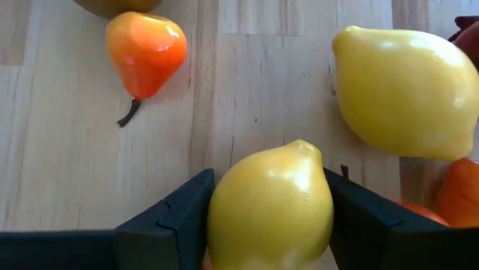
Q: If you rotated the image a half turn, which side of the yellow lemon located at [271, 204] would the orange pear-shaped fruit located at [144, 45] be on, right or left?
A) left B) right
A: B
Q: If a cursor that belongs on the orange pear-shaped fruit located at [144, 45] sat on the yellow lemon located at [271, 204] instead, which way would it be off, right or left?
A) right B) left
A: A
